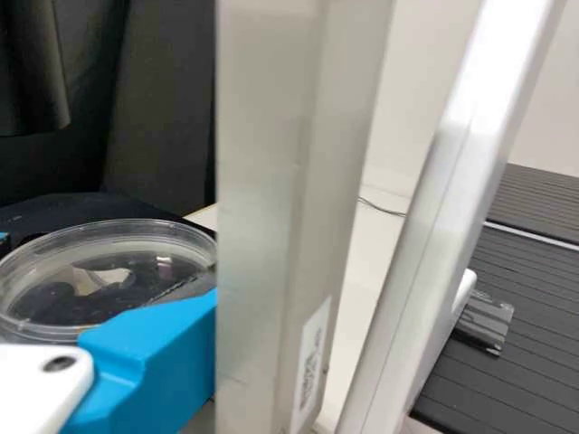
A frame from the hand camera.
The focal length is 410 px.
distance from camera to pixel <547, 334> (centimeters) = 24
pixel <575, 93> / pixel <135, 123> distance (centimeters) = 63
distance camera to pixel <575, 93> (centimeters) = 57
